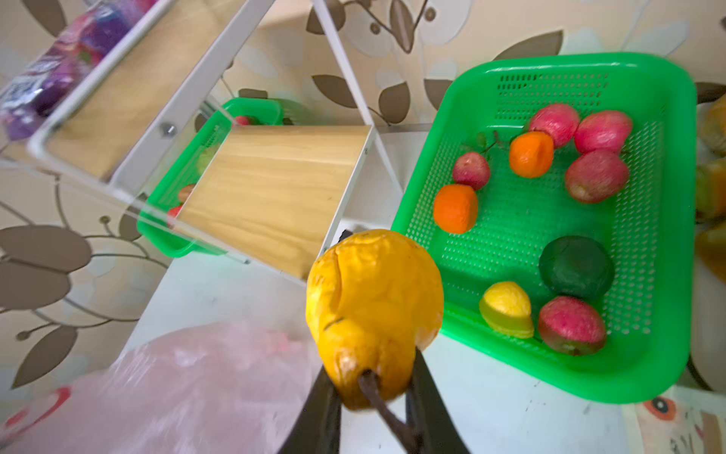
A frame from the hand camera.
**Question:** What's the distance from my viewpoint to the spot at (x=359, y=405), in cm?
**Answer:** 7.2

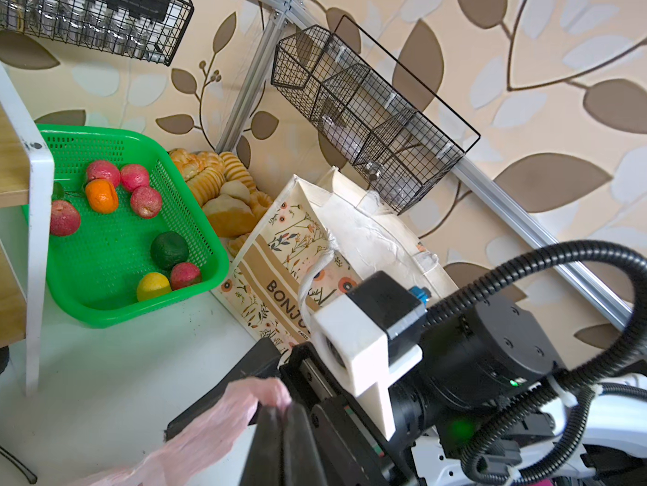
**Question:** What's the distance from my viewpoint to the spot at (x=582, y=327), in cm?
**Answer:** 61.2

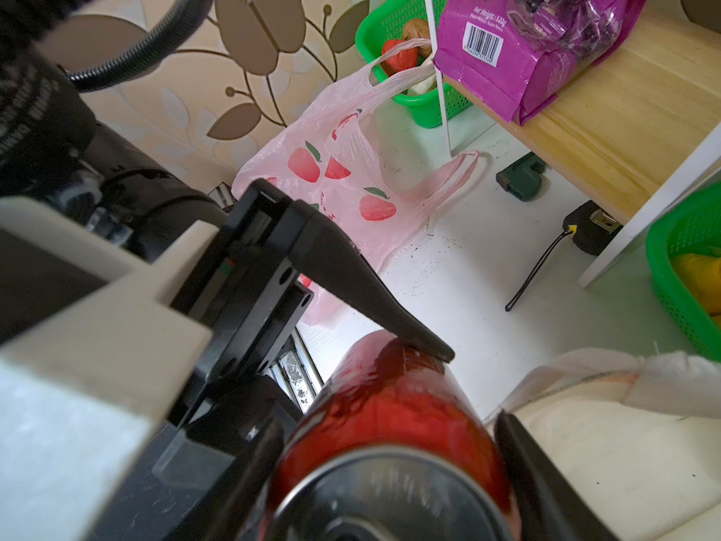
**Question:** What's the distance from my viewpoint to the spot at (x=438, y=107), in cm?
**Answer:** 49.3

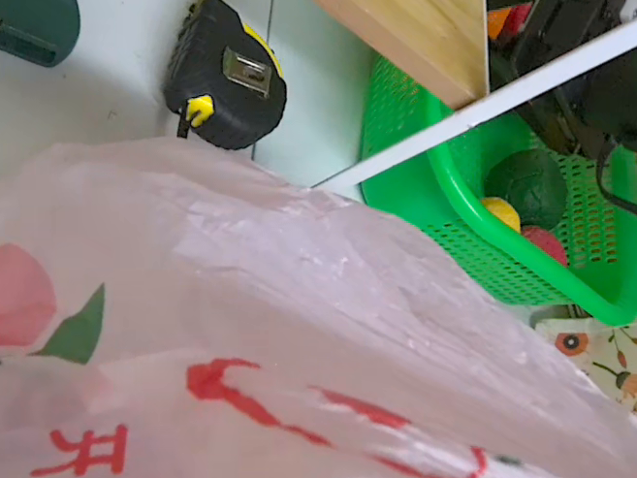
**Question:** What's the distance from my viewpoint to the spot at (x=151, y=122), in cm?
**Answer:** 36.0

